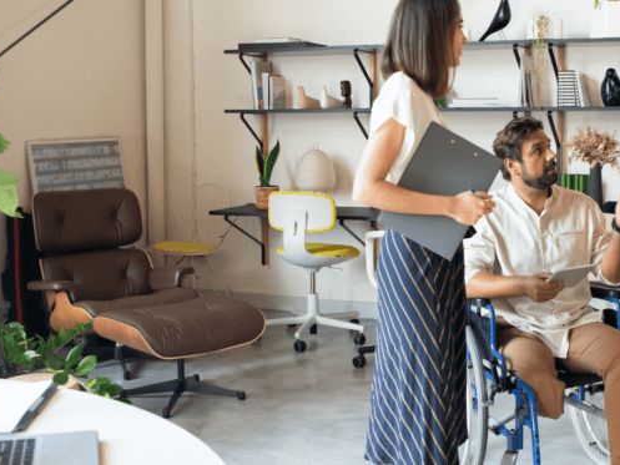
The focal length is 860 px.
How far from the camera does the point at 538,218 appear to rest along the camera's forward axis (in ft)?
8.10

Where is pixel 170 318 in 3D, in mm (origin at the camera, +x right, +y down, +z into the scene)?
(-548, 340, 3469)

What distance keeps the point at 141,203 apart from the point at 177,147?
42cm

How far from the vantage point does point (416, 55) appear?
1.75 m

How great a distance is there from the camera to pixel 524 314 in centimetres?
244

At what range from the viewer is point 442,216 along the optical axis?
176 cm

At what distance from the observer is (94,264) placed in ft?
13.4

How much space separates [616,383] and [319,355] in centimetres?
217

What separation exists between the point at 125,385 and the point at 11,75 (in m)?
1.70

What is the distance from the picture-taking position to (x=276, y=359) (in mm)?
4201

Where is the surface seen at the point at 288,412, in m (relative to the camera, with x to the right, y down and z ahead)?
(-0.08, 0.70, 3.38)

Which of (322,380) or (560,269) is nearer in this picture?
(560,269)

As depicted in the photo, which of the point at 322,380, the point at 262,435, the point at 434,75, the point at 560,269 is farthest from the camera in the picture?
the point at 322,380

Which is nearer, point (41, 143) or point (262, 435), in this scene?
point (262, 435)

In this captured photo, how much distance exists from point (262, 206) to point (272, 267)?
561 mm

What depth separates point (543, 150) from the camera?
8.15ft

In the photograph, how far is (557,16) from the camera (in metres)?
4.50

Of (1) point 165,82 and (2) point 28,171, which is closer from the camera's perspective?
(2) point 28,171

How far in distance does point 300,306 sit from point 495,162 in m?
3.64

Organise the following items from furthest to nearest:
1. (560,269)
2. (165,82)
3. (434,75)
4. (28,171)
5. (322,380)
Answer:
(165,82)
(28,171)
(322,380)
(560,269)
(434,75)

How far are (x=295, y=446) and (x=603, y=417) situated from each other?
3.72ft

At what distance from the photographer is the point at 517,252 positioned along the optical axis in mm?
2466

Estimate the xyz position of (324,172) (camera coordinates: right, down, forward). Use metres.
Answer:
(0.09, -0.35, 4.99)
